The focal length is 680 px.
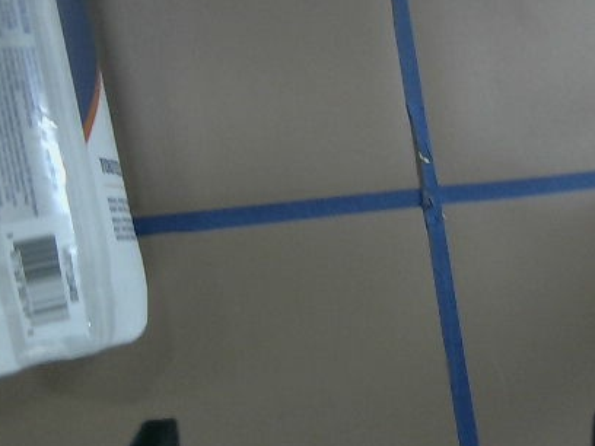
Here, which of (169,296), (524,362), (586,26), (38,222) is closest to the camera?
(38,222)

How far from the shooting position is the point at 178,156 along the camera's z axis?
0.33 metres

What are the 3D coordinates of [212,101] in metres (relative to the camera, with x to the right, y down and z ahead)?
(-0.042, -0.060, 0.333)

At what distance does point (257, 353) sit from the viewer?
0.32 meters

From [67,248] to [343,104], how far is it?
159 millimetres

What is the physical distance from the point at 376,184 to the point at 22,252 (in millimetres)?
171

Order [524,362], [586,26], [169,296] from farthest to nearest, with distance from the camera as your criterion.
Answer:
1. [586,26]
2. [524,362]
3. [169,296]

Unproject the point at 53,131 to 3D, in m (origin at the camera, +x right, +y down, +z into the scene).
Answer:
(-0.090, -0.034, 0.252)

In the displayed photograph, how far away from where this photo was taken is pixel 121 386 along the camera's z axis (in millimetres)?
313

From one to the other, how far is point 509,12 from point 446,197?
0.11 metres

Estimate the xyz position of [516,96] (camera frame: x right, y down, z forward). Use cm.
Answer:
(11.9, -6.8, 35.8)

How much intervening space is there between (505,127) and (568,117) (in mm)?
38

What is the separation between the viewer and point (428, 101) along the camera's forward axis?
35.0 centimetres

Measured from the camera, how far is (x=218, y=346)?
32.2 cm

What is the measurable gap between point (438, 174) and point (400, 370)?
0.10m

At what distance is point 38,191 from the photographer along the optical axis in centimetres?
24.6

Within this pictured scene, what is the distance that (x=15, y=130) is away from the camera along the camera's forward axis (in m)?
0.25

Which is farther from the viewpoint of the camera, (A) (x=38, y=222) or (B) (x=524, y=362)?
(B) (x=524, y=362)

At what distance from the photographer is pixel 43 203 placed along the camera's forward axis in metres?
0.25

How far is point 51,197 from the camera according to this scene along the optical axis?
0.812ft

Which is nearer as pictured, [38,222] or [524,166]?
[38,222]

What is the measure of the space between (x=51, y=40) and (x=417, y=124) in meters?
0.18
